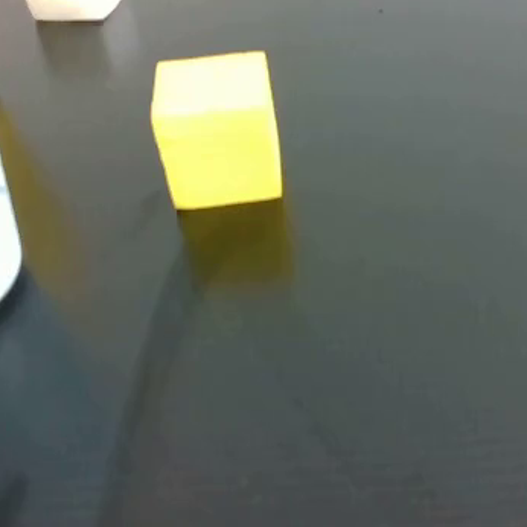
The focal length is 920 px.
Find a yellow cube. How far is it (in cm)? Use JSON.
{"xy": [215, 125], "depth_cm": 25.2}
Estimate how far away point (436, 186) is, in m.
0.27
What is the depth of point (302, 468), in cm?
19.8
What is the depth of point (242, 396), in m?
0.21
